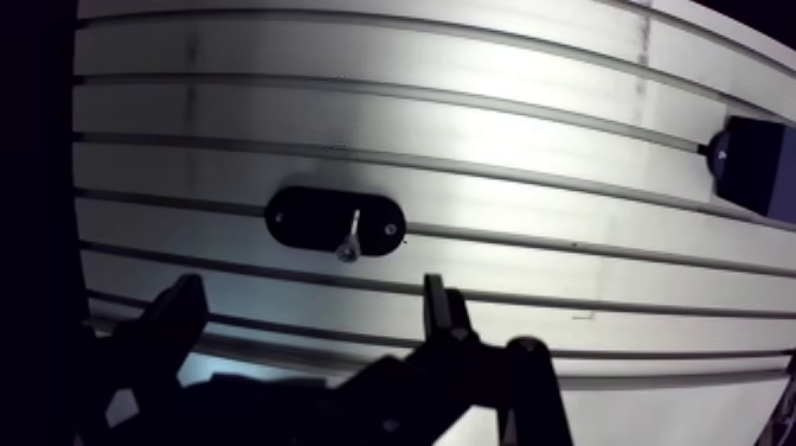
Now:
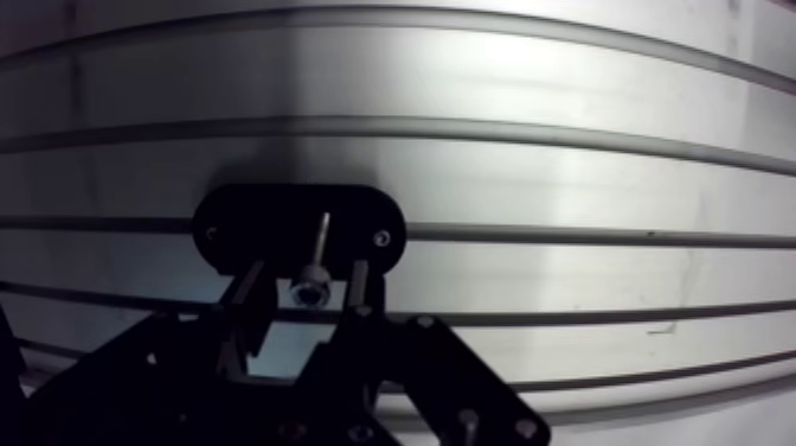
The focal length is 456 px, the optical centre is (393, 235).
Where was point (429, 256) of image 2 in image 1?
[419, 245]
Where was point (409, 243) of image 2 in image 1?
[406, 235]
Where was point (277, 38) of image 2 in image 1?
[339, 97]
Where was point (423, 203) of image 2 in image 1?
[419, 210]
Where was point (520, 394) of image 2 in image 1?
hidden
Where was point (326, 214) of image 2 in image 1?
[357, 210]
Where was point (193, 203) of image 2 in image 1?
[267, 196]
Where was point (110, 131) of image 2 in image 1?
[212, 140]
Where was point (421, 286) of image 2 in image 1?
[414, 266]
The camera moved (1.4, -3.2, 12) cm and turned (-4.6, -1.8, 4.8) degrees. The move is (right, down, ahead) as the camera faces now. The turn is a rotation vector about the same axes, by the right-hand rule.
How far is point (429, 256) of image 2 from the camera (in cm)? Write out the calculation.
Same point in image 1: (419, 245)
Lens distortion: small
With the camera's turn undone = (419, 245) rotated by (4.6, 1.8, -4.8) degrees = (433, 206)
Disparity in y = 206 − 256 = -50 px
Pixels from centre = 206 − 235 = -29 px
Depth = (focal length × move down − pixels from centre × move ahead) / disparity = (456 × (-3.2) − (-29) × 12) / (-50) = (-1459.2 − (-348)) / (-50) = -1111.2 / (-50) = 22.2 cm
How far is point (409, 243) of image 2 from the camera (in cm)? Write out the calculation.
Same point in image 1: (406, 235)
Lens distortion: small
With the camera's turn undone = (406, 235) rotated by (4.6, 1.8, -4.8) degrees = (419, 197)
Disparity in y = 197 − 243 = -46 px
Pixels from centre = 197 − 235 = -38 px
Depth = (focal length × move down − pixels from centre × move ahead) / disparity = (456 × (-3.2) − (-38) × 12) / (-46) = (-1459.2 − (-456)) / (-46) = -1003.2 / (-46) = 21.8 cm
